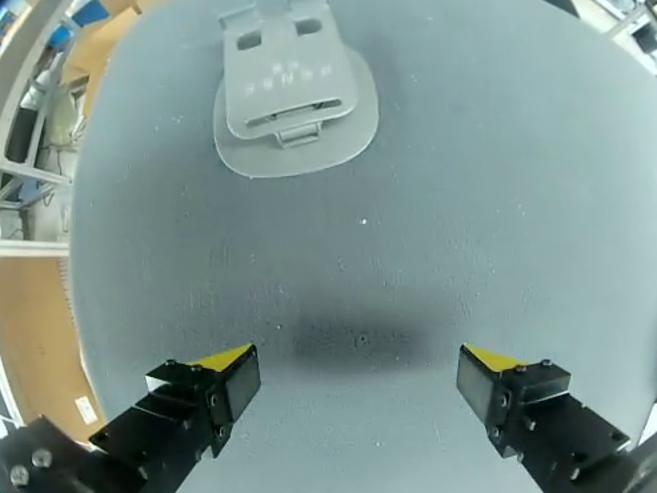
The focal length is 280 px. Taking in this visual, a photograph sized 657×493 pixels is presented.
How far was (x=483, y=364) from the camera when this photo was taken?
79mm

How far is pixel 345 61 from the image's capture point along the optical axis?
0.112 m

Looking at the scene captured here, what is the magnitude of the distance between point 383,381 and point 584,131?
218 millimetres

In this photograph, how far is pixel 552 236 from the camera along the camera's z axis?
0.406 feet

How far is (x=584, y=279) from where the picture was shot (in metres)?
0.121

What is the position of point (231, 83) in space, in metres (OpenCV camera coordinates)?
(-0.048, -0.077, 0.111)

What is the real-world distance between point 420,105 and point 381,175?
47 mm

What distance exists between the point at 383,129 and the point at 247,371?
124 millimetres

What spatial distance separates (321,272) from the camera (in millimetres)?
127

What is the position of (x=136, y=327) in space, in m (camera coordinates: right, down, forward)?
(-0.112, 0.045, 0.130)

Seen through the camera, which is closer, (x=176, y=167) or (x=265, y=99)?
(x=265, y=99)

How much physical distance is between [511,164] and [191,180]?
0.564 feet

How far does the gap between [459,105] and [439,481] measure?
0.743 ft

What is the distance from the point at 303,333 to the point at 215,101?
0.131 meters

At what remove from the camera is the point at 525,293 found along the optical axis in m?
0.123

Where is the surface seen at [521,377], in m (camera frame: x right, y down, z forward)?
(0.055, 0.038, 0.061)

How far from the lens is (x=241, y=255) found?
0.129m

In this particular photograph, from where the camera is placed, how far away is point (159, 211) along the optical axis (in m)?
0.131

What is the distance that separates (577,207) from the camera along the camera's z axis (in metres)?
0.124
